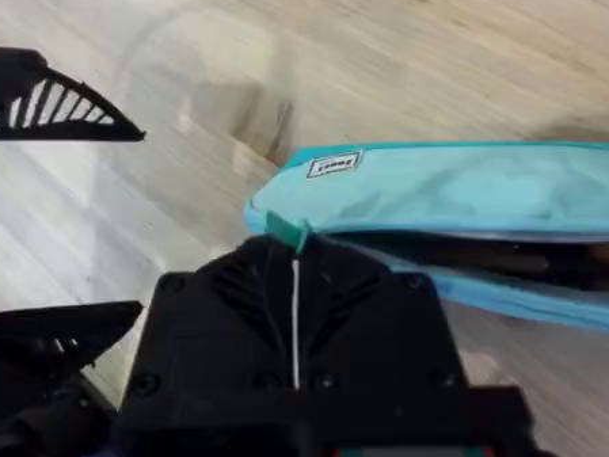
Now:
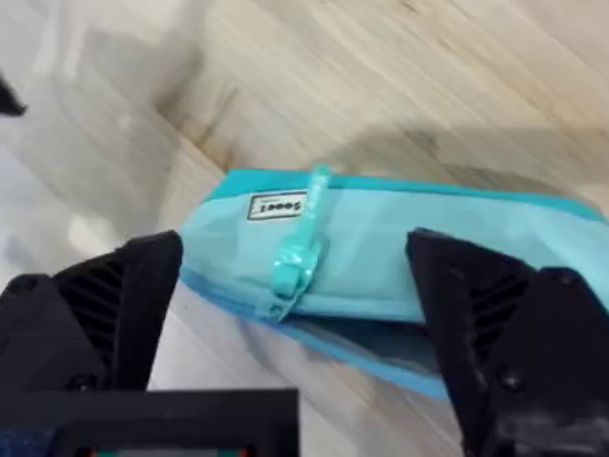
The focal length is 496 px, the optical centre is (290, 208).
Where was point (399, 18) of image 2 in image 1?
[415, 12]
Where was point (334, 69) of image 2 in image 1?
[367, 70]
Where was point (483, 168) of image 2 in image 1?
[518, 128]
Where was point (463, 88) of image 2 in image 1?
[484, 59]
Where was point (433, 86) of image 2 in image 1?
[456, 63]
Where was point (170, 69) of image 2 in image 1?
[239, 102]
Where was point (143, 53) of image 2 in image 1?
[218, 94]
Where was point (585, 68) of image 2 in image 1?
[602, 11]
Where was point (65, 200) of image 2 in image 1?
[180, 221]
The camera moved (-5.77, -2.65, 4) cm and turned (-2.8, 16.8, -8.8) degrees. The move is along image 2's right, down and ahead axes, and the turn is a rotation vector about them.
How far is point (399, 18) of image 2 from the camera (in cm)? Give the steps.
In image 1: (415, 12)
Lens distortion: small
Corrected for the turn = (415, 12) rotated by (2.8, -16.8, 8.8) degrees = (298, 2)
Parallax in x = 298 − 399 = -101 px
Pixels from centre = 298 − 290 = 8 px
Depth = (focal length × move right − pixels from centre × move ahead) / parallax = (496 × (-5.77) − 8 × 4) / (-101) = (-2861.92 − 32) / (-101) = -2893.92 / (-101) = 28.7 cm
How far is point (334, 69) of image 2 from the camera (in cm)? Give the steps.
In image 1: (367, 70)
Lens distortion: small
Corrected for the turn = (367, 70) rotated by (2.8, -16.8, 8.8) degrees = (243, 47)
Parallax in x = 243 − 334 = -91 px
Pixels from centre = 243 − 290 = -47 px
Depth = (focal length × move right − pixels from centre × move ahead) / parallax = (496 × (-5.77) − (-47) × 4) / (-91) = (-2861.92 − (-188)) / (-91) = -2673.92 / (-91) = 29.4 cm
